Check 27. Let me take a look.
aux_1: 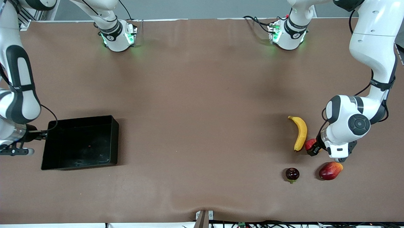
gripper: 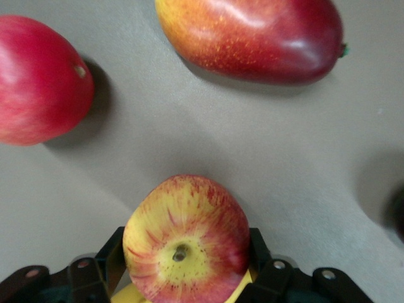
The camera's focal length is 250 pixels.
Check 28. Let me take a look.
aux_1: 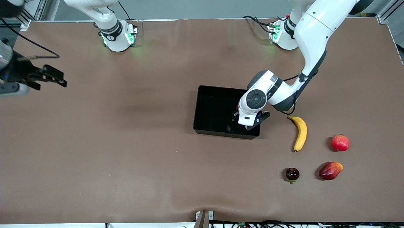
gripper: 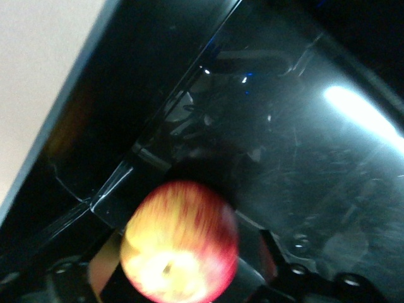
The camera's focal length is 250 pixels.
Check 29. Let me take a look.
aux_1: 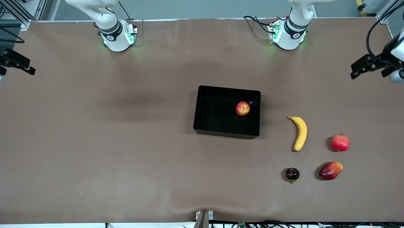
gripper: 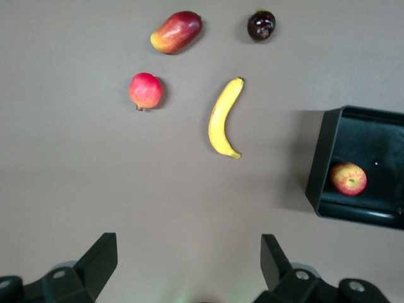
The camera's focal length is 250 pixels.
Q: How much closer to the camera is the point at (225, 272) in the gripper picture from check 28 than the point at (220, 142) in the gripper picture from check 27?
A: 6 centimeters
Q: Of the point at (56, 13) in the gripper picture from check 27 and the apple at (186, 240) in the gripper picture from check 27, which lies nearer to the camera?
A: the apple at (186, 240) in the gripper picture from check 27
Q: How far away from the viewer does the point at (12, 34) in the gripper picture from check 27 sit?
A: 13 centimeters
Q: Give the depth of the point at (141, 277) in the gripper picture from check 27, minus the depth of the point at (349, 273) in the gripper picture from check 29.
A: -52 centimeters
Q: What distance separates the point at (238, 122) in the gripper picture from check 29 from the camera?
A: 61 centimeters
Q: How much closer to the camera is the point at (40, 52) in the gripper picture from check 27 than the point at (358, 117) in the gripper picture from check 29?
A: 44 centimeters
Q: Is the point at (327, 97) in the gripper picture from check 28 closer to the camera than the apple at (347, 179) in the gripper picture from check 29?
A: yes
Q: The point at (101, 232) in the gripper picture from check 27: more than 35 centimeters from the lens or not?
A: no
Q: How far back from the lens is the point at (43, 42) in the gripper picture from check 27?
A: 14 centimeters
